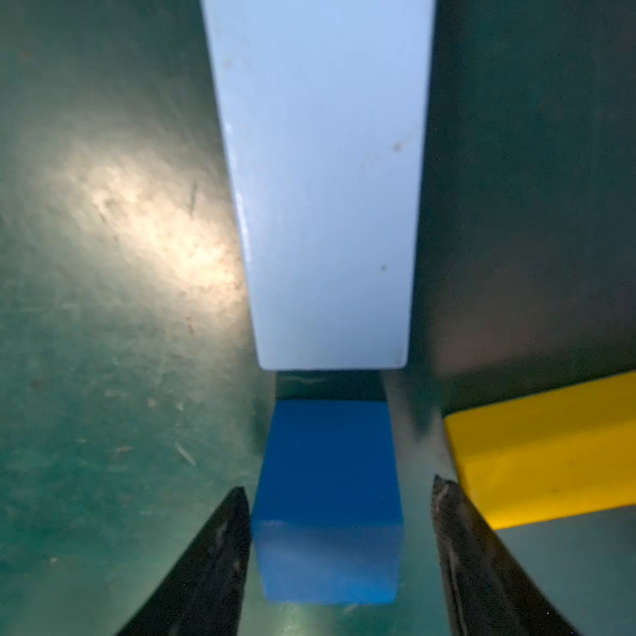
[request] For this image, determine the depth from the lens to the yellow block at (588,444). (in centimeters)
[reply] Roughly 8.1 centimeters from the viewpoint.
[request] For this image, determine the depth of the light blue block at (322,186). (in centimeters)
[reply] Roughly 5.6 centimeters from the viewpoint.
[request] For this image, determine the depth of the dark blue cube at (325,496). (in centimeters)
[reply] Roughly 7.4 centimeters from the viewpoint.
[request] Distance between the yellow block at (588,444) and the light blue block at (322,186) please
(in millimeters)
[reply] Looks like 77 millimeters.
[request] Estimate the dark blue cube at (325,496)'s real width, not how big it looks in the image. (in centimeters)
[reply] About 2.9 centimeters.
